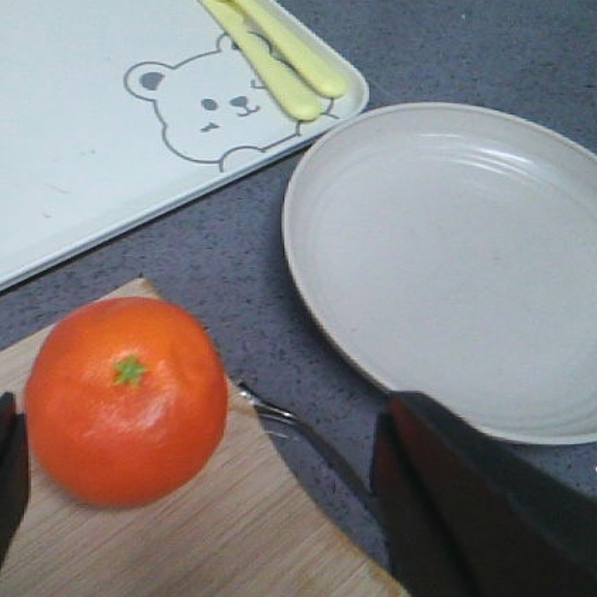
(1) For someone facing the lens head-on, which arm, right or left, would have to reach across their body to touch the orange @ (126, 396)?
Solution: Left
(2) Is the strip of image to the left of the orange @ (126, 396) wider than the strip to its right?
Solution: No
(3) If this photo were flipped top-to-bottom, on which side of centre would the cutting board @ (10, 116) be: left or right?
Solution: Left
